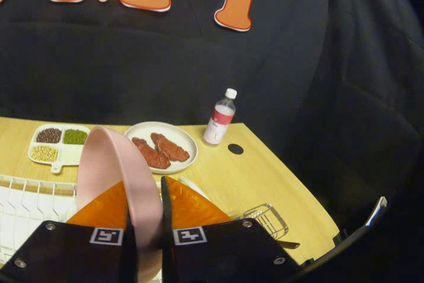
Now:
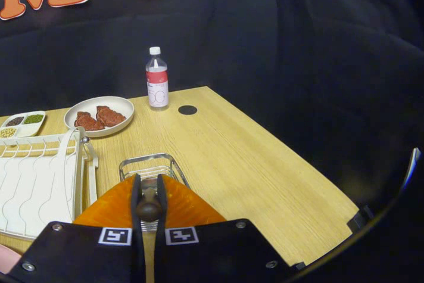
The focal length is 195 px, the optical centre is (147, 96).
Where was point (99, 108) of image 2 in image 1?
[155, 136]
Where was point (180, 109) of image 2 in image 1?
[229, 147]
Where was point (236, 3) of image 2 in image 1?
[287, 50]
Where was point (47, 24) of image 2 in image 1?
[107, 23]
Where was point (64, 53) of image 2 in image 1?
[118, 62]
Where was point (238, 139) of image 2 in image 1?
[278, 186]
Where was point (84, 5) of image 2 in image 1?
[160, 14]
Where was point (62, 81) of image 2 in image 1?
[106, 93]
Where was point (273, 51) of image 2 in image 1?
[299, 99]
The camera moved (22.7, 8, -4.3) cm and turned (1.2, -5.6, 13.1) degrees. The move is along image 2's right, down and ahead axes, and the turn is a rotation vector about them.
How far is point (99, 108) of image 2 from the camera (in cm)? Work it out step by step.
Same point in image 1: (155, 136)
Lens distortion: too large to triangulate
Depth by eye ≈ 53.6 cm
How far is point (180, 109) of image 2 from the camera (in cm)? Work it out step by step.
Same point in image 1: (229, 147)
Lens distortion: too large to triangulate
Depth by eye ≈ 52.2 cm
